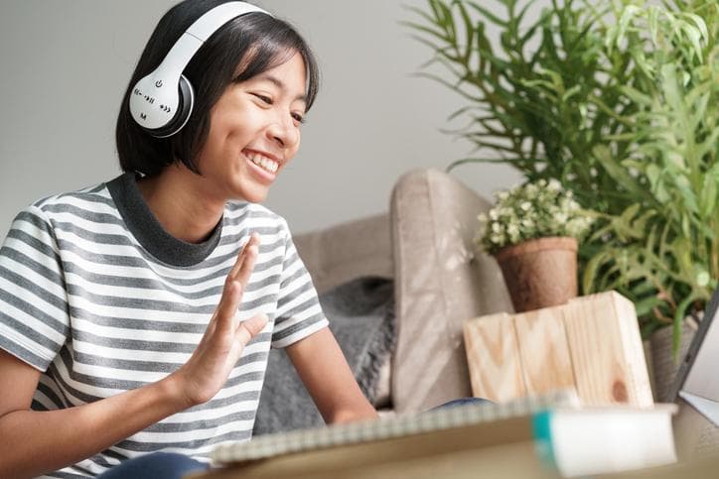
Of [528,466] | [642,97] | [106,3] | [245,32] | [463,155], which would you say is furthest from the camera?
[106,3]

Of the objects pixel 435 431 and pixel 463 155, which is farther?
pixel 463 155

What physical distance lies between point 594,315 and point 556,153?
513 mm

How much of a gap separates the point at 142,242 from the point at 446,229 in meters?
0.92

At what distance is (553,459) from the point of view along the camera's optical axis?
382mm

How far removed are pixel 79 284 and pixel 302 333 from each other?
321mm

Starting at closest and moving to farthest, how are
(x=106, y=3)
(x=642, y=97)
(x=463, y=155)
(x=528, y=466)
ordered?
1. (x=528, y=466)
2. (x=642, y=97)
3. (x=463, y=155)
4. (x=106, y=3)

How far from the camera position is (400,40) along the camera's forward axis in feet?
9.16

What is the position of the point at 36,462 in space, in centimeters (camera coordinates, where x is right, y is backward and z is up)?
(-31, -89, -22)

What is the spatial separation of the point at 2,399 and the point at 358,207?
1974 millimetres

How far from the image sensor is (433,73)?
8.94 ft

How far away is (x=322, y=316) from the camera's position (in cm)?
125

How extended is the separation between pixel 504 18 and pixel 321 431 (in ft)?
7.60

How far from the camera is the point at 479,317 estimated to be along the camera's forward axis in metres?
1.86

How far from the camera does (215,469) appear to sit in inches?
18.6

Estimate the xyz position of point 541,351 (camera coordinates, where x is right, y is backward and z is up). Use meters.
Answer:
(0.34, -1.69, -0.21)

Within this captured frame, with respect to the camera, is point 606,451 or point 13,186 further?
point 13,186

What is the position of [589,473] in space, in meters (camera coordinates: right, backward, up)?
(0.10, -0.39, -0.10)

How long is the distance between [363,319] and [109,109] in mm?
1835

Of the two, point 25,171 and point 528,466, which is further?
point 25,171

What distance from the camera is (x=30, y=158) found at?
11.7 feet

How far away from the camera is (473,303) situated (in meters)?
1.92

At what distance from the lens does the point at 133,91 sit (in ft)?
3.66
